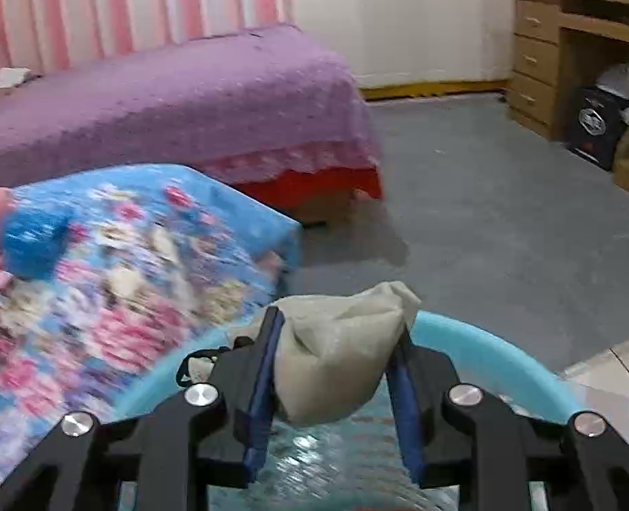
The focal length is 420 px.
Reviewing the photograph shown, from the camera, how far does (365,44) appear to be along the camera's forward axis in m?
2.16

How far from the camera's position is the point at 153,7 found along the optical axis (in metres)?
2.35

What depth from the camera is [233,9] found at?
2.46m

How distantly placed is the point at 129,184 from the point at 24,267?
0.561ft

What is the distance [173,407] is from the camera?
2.94 inches

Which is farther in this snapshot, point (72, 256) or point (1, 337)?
point (72, 256)

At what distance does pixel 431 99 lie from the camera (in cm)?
232.5

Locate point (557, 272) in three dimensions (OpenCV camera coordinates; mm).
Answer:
(639, 60, 977)

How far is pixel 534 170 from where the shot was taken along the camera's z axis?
1.46 meters

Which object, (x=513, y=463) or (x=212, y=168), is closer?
(x=513, y=463)

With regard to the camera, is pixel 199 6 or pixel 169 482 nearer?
pixel 169 482

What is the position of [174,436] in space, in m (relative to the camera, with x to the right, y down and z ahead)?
(-0.025, 0.033, 0.067)

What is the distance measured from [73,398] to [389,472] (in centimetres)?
24.4

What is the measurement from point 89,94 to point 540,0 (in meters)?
1.88

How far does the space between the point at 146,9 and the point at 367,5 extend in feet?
5.00

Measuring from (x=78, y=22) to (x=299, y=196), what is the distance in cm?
249.2

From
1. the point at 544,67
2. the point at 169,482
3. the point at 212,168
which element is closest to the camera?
the point at 169,482

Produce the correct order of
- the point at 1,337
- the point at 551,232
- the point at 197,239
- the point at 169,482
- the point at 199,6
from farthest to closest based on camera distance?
1. the point at 199,6
2. the point at 551,232
3. the point at 197,239
4. the point at 1,337
5. the point at 169,482

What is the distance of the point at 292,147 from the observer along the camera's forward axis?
1016 mm

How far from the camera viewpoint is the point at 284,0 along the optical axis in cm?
247.2

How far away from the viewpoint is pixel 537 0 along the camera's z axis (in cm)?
144.5

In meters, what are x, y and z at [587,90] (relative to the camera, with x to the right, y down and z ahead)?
(1.168, -0.674, 1.415)

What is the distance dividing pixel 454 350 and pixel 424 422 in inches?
6.47
